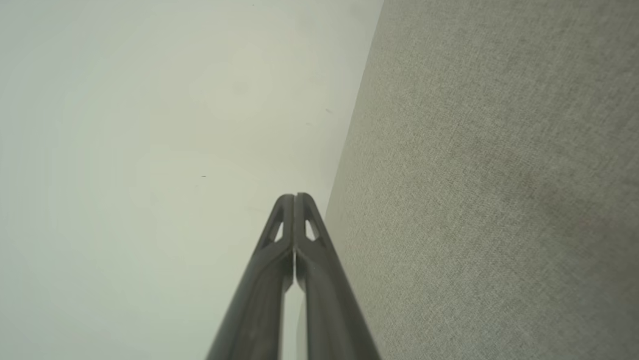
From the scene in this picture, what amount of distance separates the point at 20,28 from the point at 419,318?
65.1 cm

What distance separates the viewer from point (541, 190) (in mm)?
151

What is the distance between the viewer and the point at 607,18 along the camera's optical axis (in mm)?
132

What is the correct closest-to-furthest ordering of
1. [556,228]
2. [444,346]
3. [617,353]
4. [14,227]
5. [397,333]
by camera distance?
[617,353] → [556,228] → [444,346] → [397,333] → [14,227]

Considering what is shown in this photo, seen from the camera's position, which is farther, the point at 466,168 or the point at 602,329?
the point at 466,168

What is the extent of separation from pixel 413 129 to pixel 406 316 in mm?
162

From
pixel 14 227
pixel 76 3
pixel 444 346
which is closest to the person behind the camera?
pixel 444 346

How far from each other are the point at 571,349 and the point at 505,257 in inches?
1.97

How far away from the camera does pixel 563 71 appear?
14.9cm

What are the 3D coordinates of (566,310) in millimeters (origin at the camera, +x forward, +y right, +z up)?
(131, 111, -59)

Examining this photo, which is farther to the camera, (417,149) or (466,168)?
(417,149)

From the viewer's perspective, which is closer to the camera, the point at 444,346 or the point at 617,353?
the point at 617,353

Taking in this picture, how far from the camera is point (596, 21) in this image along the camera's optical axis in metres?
0.137

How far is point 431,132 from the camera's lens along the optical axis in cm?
24.7

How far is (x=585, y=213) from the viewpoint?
0.427ft

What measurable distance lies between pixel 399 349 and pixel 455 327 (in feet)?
0.251

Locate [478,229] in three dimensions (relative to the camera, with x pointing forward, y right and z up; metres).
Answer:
(0.185, 0.098, -0.031)

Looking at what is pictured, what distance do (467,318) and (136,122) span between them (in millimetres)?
549

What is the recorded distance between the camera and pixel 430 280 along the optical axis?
22.0 cm

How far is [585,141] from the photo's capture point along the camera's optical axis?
13.5 cm

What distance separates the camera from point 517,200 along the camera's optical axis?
163mm

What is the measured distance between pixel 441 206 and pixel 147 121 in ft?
1.618

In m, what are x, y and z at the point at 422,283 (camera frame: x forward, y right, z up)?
(0.230, 0.080, -0.080)
